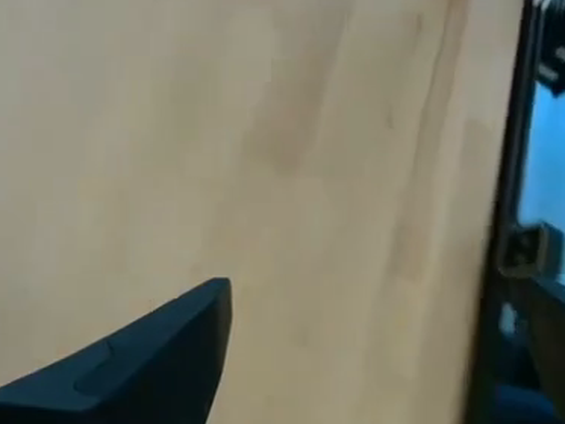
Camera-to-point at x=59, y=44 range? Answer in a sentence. The point at x=59, y=44 appears at a camera distance of 14 in.
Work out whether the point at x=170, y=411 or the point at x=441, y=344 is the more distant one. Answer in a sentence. As for the point at x=170, y=411 and the point at x=441, y=344, the farther away is the point at x=441, y=344.
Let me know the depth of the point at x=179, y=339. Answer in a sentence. The z-distance from the camera to the point at x=179, y=339 is 3 in.
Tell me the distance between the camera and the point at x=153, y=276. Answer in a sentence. Seen from the camera, the point at x=153, y=276 lies at a depth of 13 in.
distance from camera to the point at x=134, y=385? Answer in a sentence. The distance between the camera and the point at x=134, y=385 comes out to 3 in.
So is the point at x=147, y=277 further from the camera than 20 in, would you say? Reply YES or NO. NO
